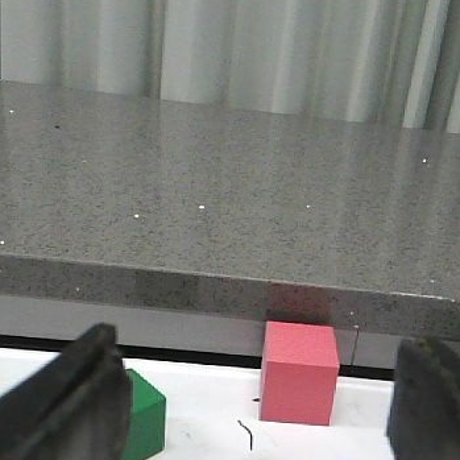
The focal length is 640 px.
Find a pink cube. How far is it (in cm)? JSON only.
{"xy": [301, 365], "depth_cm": 51.8}
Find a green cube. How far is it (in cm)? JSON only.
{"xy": [145, 438], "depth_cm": 47.8}
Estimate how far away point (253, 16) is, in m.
1.121
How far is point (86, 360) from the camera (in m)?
0.096
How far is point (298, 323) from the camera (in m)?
0.575
